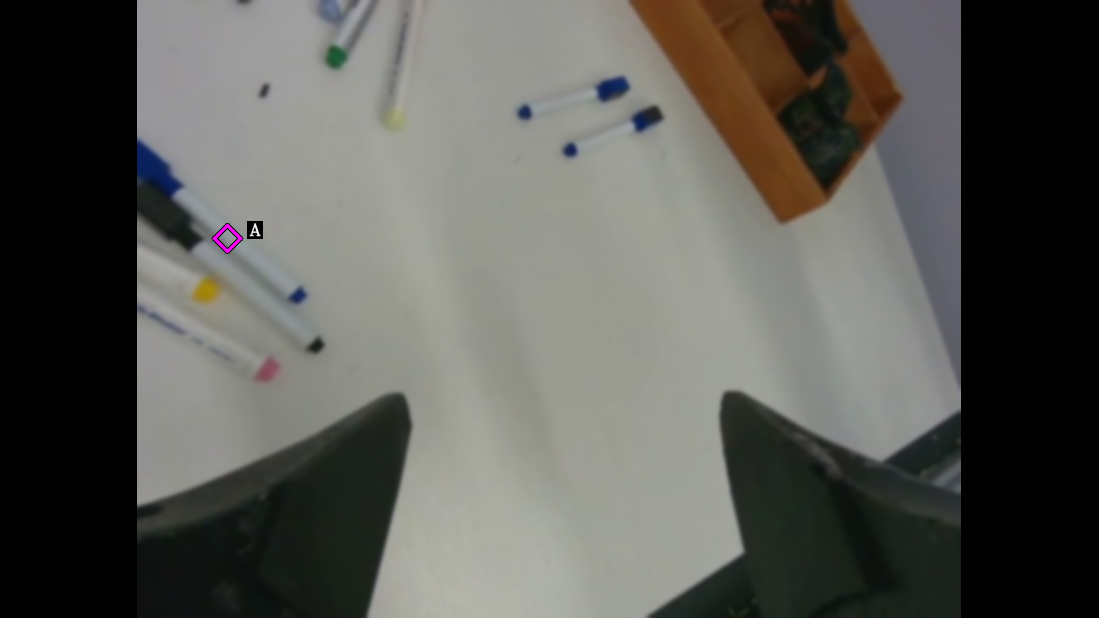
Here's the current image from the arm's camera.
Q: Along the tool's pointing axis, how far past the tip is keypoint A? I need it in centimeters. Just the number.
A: 11.7
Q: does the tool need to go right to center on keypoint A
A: no
